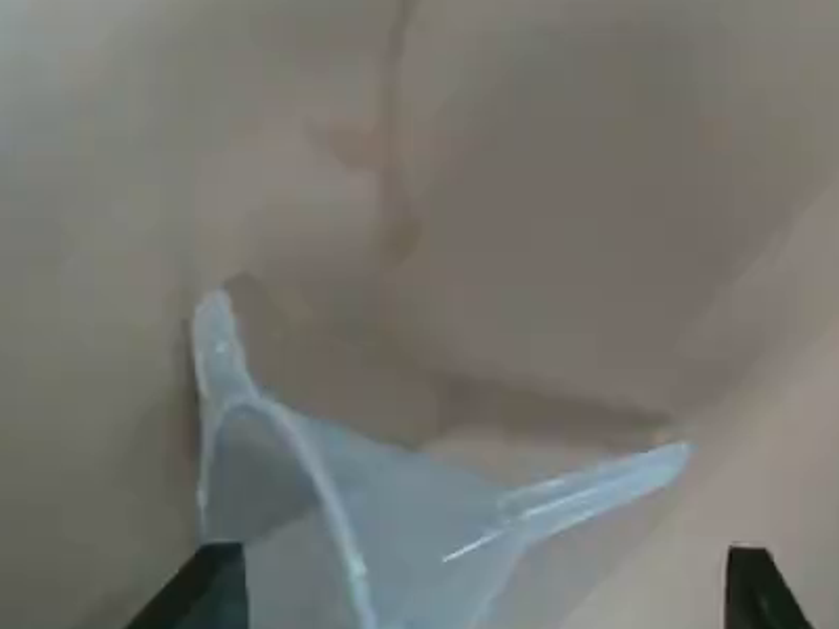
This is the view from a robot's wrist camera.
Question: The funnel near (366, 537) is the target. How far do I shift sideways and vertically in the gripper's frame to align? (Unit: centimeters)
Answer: Left by 3.8 cm, down by 2.1 cm

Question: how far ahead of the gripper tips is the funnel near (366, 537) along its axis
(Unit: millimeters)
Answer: Approximately 58 mm

